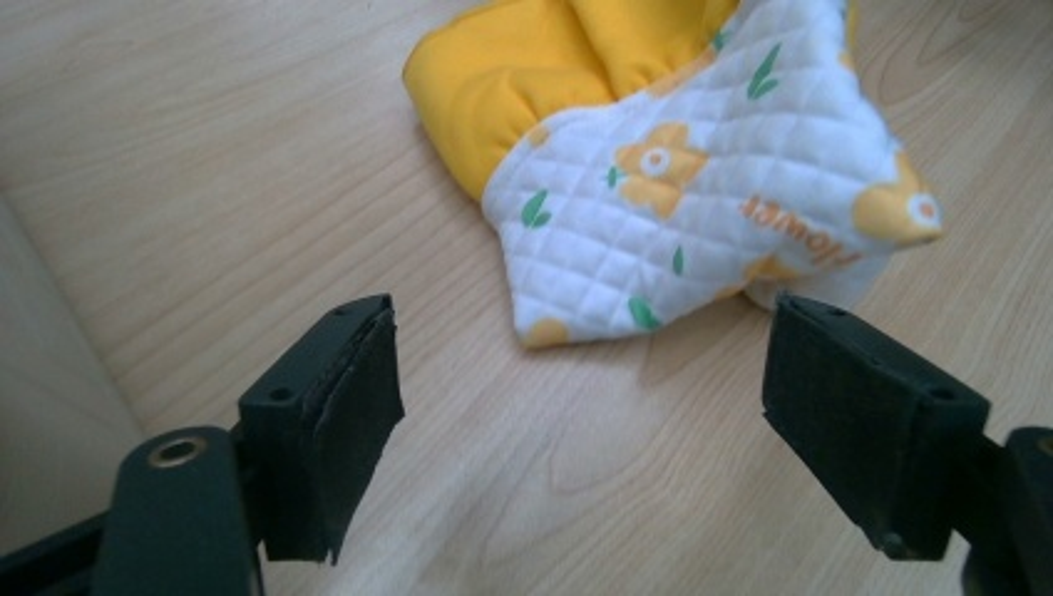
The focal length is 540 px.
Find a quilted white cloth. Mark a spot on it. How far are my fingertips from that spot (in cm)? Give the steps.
Where the fingertips would meet: at (572, 334), depth ≈ 11.4 cm
Quilted white cloth: at (686, 194), depth ≈ 15.2 cm
Ahead = object depth - fingertip depth = 15.2 - 11.4 = 3.8 cm
Right of the fingertips ≈ 3.6 cm
Down from the fingertips ≈ -3.7 cm
Straight-line distance = √(ahead² + right² + down²) = √(3.8² + 3.6² + (-3.7)²) = 6.4 cm
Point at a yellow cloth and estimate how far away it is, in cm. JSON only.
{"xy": [532, 58], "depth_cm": 20.2}
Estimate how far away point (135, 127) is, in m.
0.23
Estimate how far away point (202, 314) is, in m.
0.18
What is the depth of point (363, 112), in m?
0.23
